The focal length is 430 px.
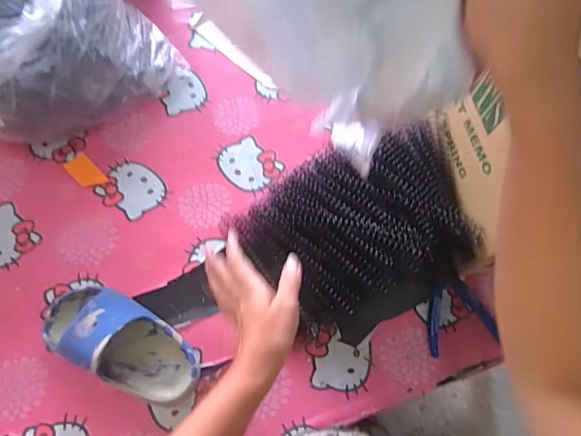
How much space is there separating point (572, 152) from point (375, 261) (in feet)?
0.796

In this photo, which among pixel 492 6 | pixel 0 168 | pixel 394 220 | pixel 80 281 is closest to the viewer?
pixel 492 6

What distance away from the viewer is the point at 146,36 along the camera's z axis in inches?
23.62

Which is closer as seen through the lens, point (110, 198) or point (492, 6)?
point (492, 6)

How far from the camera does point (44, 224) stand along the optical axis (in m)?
0.535

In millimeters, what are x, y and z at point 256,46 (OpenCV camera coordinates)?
(-20, -100, 250)

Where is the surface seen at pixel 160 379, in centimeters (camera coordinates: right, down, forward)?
(-14.1, 17.4, 46.1)

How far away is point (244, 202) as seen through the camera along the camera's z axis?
55.9cm

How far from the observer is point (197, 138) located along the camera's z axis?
23.27 inches

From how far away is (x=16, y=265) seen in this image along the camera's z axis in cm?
51.4

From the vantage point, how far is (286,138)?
59.5 centimetres

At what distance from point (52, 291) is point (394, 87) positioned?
17.66 inches

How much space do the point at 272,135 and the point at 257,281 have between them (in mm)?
253

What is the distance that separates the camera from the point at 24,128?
1.645ft

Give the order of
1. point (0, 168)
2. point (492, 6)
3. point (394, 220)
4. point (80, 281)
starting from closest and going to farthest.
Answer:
point (492, 6) < point (394, 220) < point (80, 281) < point (0, 168)

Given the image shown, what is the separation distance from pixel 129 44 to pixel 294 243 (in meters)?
0.348

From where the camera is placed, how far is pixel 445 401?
4.131ft

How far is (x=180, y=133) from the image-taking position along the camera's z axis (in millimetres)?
595

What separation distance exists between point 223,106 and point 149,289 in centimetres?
27.8

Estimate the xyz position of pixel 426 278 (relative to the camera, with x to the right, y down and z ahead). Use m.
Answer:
(0.169, 0.075, 0.531)

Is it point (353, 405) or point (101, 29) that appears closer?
point (353, 405)

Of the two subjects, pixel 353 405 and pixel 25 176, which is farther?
pixel 25 176

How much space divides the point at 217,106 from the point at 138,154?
130mm
